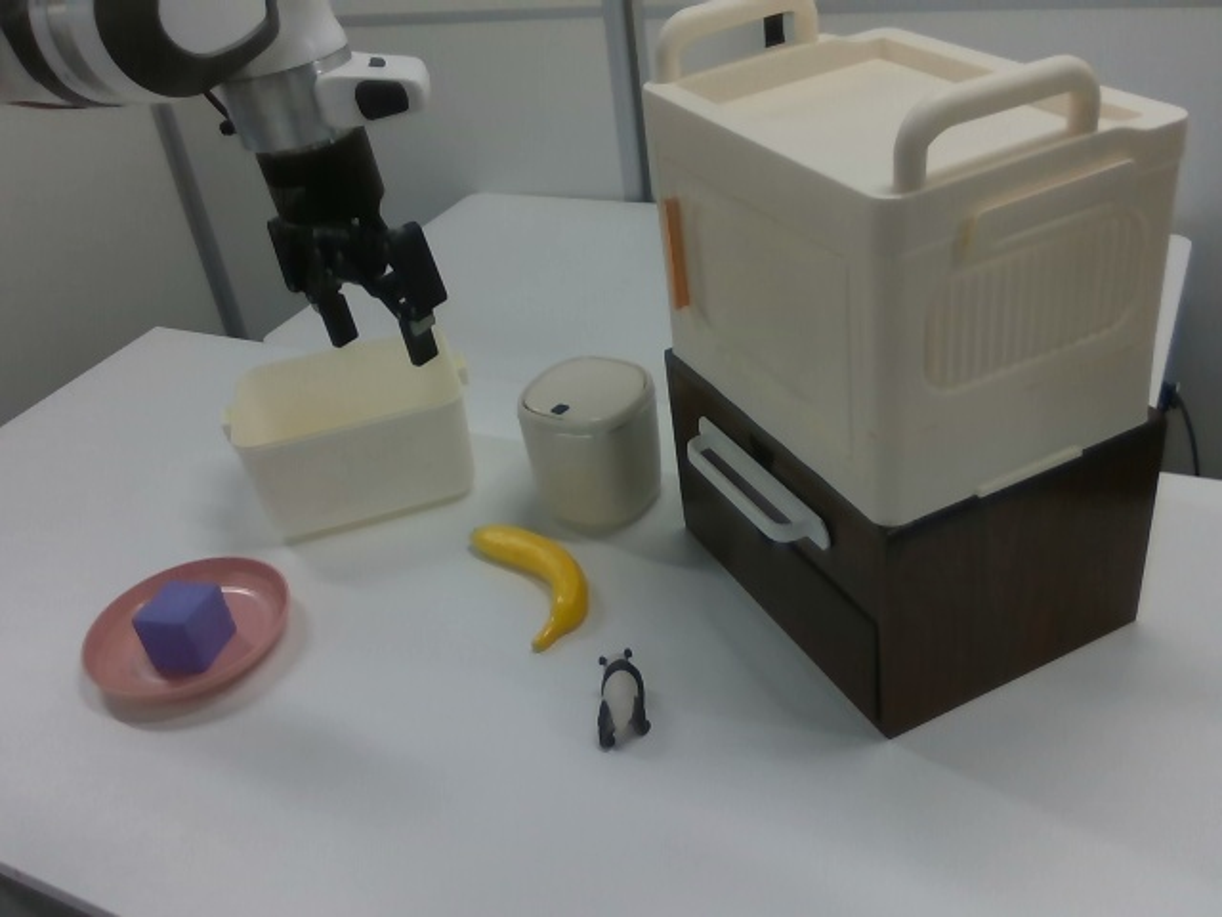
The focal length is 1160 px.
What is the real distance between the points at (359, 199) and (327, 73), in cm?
8.5
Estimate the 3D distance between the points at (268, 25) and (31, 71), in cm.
13.9
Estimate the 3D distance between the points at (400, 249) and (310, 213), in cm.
6.4
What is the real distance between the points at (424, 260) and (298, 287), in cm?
13.7
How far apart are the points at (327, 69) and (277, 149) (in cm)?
6.5
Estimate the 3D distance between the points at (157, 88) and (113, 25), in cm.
4.0
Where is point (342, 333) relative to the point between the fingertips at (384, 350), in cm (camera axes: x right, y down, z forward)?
-3.6, -1.5, 2.1
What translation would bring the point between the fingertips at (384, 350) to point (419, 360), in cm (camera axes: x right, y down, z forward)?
3.2, 1.0, -3.8
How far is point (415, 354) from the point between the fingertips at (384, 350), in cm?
5.2
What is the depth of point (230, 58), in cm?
66.7
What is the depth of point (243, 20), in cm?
66.2
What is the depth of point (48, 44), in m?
0.650
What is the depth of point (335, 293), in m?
0.878
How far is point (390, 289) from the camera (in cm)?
80.5
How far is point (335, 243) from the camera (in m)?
0.812
